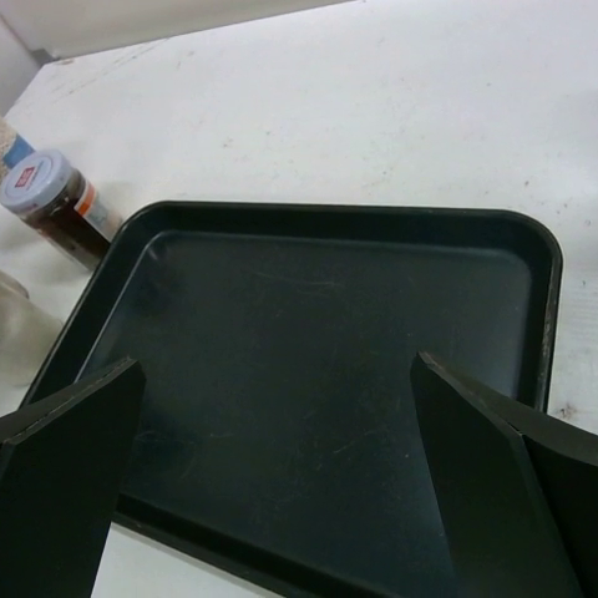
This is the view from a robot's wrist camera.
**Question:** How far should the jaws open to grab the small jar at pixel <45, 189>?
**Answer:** 5.6cm.

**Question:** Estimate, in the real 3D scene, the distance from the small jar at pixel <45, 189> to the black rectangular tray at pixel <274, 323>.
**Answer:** 20.2cm.

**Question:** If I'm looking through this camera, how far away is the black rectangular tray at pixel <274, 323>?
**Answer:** 34.6cm.

